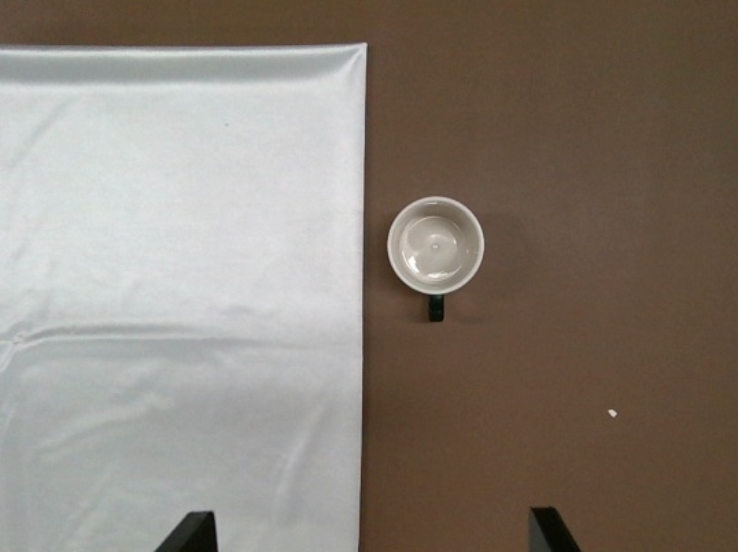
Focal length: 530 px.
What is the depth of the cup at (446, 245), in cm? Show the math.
Real size ≈ 10.2 cm
Endpoints: (401, 280), (478, 223)
Size in the image = sqrt((478 - 401)^2 + (280 - 223)^2) = 96 px
Depth = focal length * real size / size in the image = 530 * 10.2 / 96 = 56.3 cm
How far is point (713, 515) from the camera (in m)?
0.620
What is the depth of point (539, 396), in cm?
61.6
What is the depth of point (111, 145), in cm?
60.9
